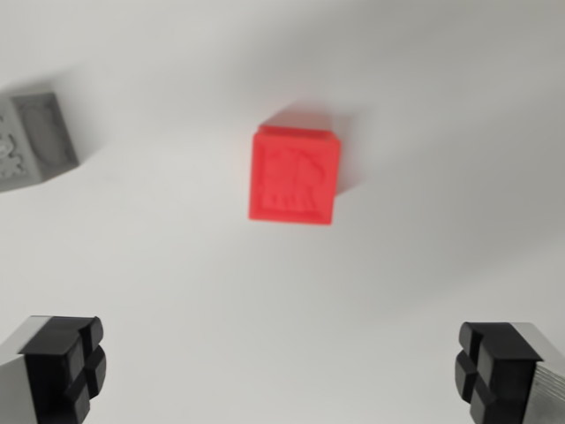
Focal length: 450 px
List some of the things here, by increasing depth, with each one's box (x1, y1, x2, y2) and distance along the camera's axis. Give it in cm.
1. red block: [250, 126, 340, 224], 27.7 cm
2. gray block: [0, 93, 79, 192], 28.1 cm

